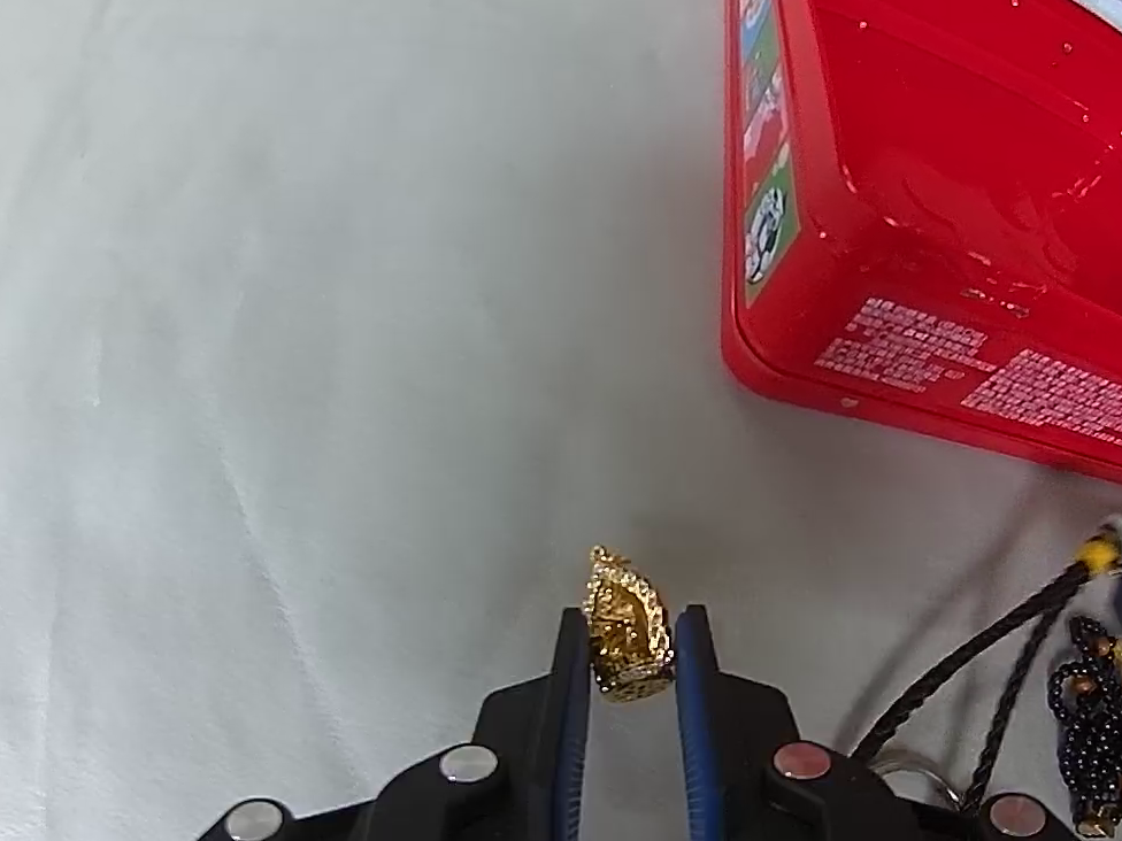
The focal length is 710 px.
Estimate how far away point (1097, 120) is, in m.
0.30
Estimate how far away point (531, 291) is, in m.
0.17
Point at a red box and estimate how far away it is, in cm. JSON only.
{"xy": [991, 226], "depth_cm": 23.9}
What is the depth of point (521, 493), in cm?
15.2
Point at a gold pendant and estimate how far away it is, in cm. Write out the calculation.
Position in the image: (628, 620)
Edge pixels: (619, 556), (637, 698)
Size in pixels = √((637 − 619)² + (698 − 556)²) = 143 px
Actual size ≈ 2.7 cm
Depth = focal length × actual size / size in pixels = 710 × 2.7 / 143 = 13.4 cm
